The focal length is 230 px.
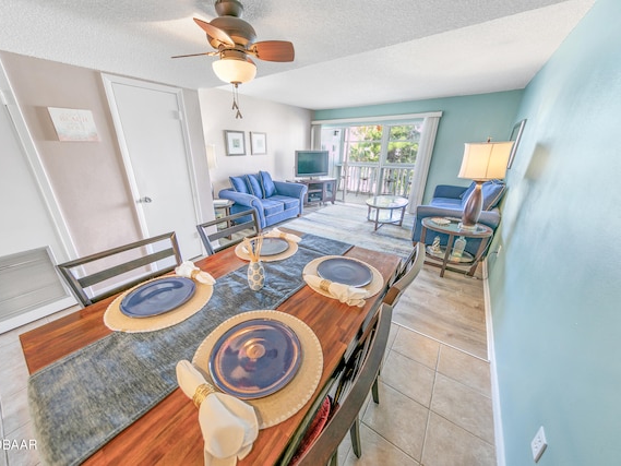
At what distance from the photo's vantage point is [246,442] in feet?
1.65

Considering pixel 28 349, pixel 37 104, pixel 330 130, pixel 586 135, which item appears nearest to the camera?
pixel 28 349

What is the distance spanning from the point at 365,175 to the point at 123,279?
224 inches

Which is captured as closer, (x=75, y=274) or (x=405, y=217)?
(x=75, y=274)

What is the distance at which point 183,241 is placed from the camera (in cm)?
268

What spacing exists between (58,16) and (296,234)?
69.9 inches

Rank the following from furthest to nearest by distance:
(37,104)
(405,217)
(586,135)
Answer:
(405,217), (37,104), (586,135)

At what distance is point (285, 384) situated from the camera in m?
0.64

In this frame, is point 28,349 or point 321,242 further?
point 321,242

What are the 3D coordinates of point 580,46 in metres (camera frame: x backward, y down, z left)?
(-1.66, -1.27, -1.83)

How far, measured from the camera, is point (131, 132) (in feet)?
6.67

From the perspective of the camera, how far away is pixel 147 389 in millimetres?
623

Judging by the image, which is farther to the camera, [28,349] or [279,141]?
[279,141]

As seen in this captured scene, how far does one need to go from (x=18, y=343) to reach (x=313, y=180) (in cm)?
470

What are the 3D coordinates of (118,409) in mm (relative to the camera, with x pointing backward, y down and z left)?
(-566, 468, 512)

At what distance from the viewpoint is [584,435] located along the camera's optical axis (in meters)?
0.67

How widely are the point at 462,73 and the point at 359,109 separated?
2567 mm

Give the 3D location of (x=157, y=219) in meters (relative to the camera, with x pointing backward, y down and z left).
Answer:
(-2.37, -0.14, 1.69)

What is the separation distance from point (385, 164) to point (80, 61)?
5.31 m

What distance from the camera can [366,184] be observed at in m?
6.47

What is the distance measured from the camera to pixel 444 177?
187 inches

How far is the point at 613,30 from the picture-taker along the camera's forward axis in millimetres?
1225

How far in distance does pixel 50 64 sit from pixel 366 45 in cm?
234
